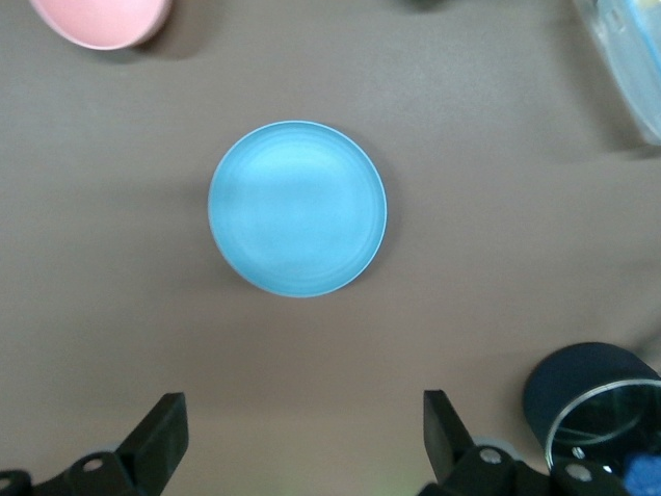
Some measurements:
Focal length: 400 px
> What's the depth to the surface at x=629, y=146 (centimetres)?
42.5 cm.
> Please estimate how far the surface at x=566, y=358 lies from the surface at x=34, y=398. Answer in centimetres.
71.9 cm.
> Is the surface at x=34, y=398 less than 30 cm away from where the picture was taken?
No.
